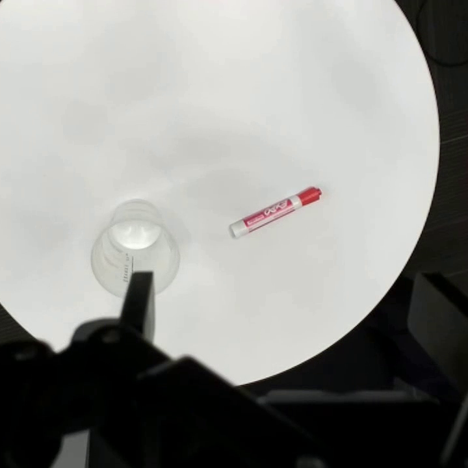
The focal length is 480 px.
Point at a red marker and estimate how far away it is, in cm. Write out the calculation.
Location: (275, 213)
Edge pixels: (230, 232), (320, 191)
Size in the image = sqrt((320 - 230)^2 + (232 - 191)^2) = 99 px
Physical size ≈ 12.0 cm
Distance = focal length * physical size / size in the image = 480 * 12.0 / 99 = 58.2 cm
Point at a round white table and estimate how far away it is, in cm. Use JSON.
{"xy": [51, 117], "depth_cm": 53.8}
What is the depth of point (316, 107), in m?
0.565
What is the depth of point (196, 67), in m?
0.534
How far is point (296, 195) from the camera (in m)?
0.586
